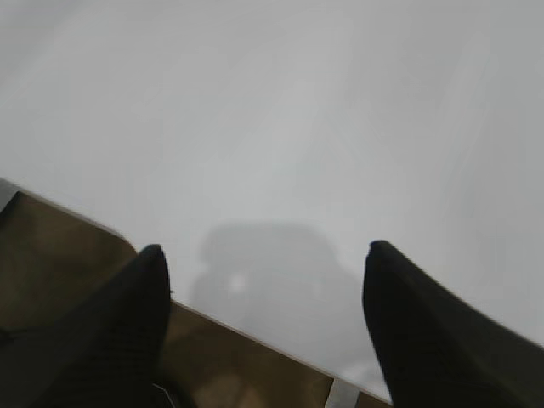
point 508,318 depth value - 295mm
distance from point 110,361 to point 378,81 - 349mm
point 319,333 z-depth - 288mm
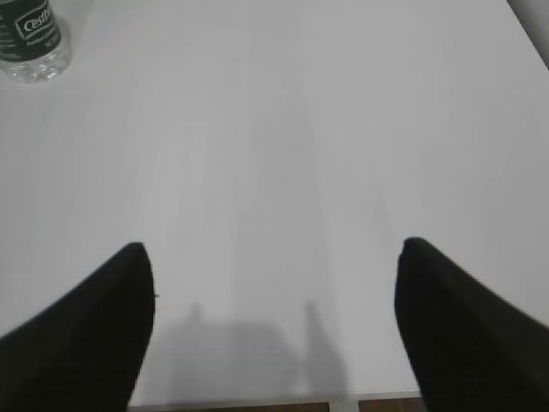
point 547,231 depth value - 357mm
distance from point 115,235 to point 547,231 - 326mm
point 115,235 z-depth - 360mm
